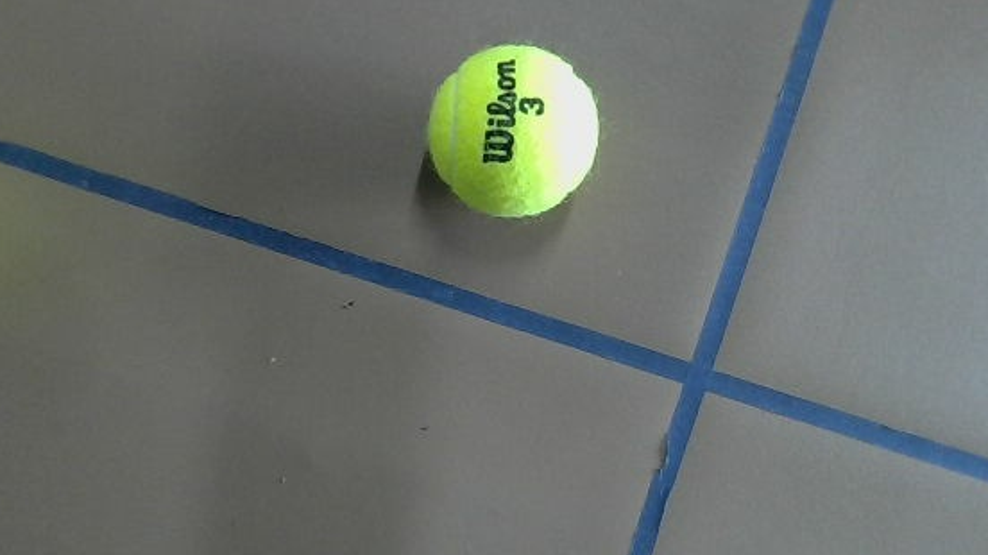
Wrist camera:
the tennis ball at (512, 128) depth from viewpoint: 12.1 inches
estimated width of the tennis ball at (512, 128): 2.6 inches
